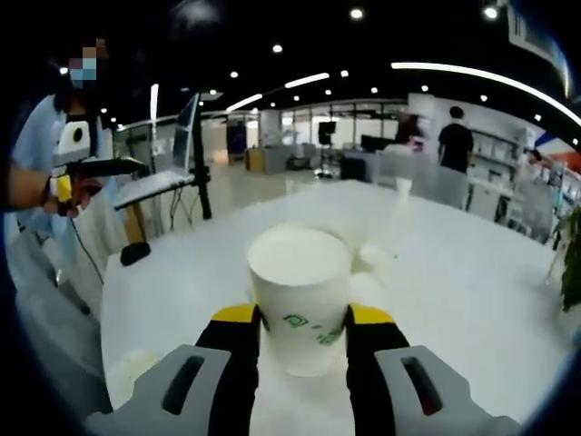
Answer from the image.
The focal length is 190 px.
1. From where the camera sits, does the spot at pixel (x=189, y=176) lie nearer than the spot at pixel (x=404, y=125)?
yes
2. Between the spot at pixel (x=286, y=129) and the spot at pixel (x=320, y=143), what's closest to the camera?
The spot at pixel (x=320, y=143) is closer.
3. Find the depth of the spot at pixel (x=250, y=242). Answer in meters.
Around 0.45 meters.
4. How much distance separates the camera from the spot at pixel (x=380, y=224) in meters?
Close to 0.54 meters.
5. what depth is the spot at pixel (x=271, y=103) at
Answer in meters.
It's roughly 5.58 meters from the lens.
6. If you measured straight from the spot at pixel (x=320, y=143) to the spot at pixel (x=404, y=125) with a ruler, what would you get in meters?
About 2.53 meters, straight-line.
